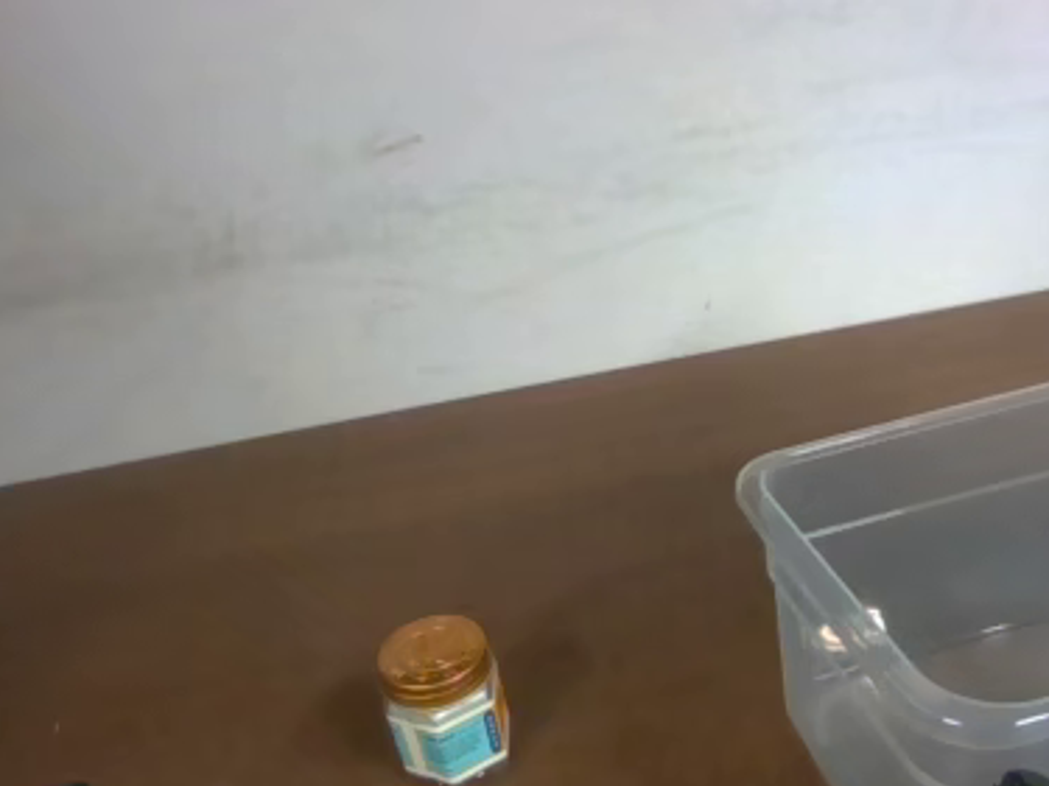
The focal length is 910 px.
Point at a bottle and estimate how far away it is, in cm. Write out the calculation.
Pixel: (434, 661)
Edge pixels: (424, 618), (463, 781)
Size in pixels = √((463 - 424)² + (781 - 618)²) = 168 px
True size ≈ 6.1 cm
Distance from the camera = focal length · true size / size in pixels = 910 · 6.1 / 168 = 33.0 cm
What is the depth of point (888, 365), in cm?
57.4
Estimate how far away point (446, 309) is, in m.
0.605
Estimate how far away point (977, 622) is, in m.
0.350
